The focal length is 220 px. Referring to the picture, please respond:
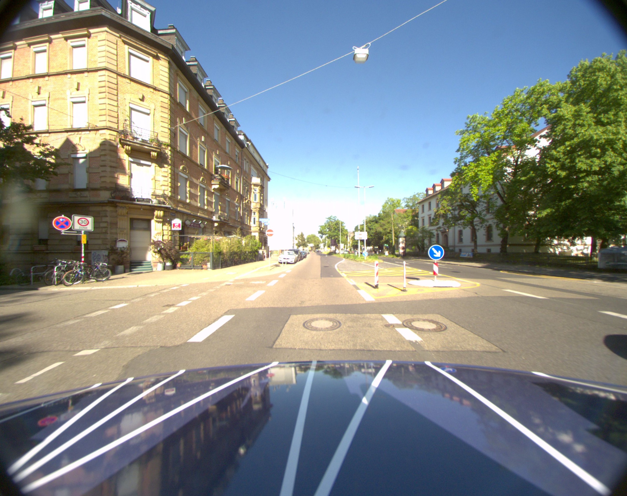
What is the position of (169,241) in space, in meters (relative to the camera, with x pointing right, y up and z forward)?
(-10.44, 0.63, 15.80)

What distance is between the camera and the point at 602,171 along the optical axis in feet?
51.4

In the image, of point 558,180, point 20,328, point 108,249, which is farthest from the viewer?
point 558,180

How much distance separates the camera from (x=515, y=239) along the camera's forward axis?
101 ft

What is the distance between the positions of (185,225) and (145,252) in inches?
143

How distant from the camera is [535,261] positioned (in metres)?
19.3

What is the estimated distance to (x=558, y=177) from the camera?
16714 mm

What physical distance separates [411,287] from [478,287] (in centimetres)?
253

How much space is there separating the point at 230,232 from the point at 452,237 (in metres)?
39.6

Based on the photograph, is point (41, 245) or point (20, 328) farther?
point (41, 245)

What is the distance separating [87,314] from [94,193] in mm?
12125

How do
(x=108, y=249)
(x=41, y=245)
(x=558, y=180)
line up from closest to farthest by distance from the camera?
(x=108, y=249)
(x=41, y=245)
(x=558, y=180)

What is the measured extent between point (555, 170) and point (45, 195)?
35.1m

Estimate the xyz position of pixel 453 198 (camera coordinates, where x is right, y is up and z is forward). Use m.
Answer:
(17.79, 6.63, 28.22)

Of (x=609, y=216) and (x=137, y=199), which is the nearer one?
(x=137, y=199)

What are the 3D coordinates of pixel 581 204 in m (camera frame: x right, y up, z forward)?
(19.14, 3.27, 15.81)

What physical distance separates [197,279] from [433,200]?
2053 inches

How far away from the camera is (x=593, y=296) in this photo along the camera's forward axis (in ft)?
23.8

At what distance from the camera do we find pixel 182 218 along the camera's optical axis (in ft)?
56.5

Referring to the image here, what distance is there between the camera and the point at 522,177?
19700 millimetres

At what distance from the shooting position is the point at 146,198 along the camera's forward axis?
14.9m

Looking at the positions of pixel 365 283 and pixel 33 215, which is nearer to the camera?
pixel 365 283

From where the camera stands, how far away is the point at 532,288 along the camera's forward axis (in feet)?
27.9
